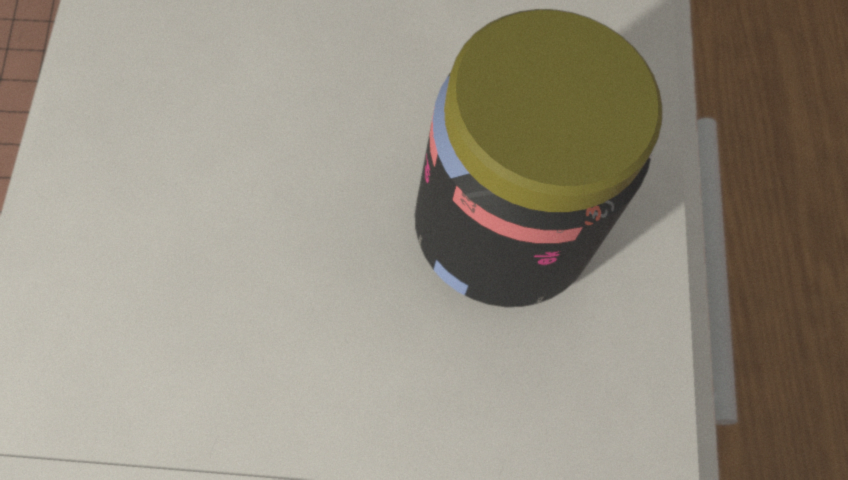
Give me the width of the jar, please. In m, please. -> 0.066
